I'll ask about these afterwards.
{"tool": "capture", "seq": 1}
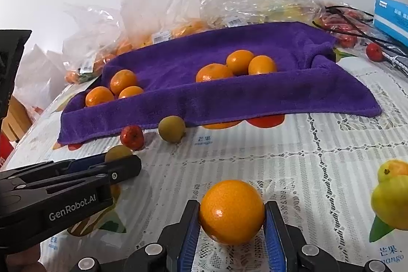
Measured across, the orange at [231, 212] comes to 1.3 in.
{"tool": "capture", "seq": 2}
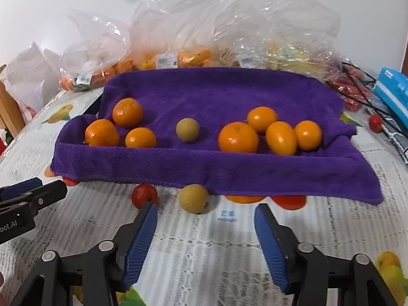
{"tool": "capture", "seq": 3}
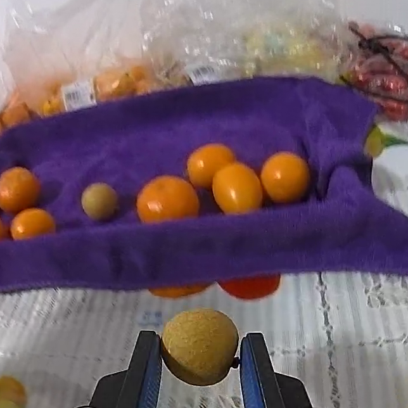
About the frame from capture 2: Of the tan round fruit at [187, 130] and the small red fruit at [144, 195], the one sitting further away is the tan round fruit.
